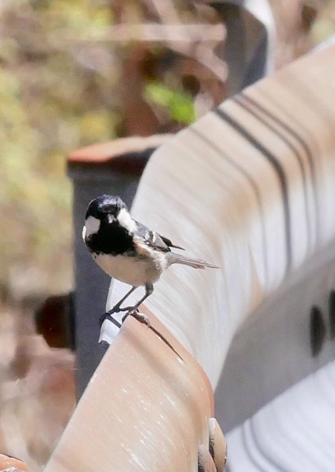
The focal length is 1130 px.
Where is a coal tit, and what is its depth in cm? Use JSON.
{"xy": [129, 248], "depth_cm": 71.6}
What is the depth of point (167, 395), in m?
0.490
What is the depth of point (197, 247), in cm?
55.6
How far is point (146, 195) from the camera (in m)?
0.567
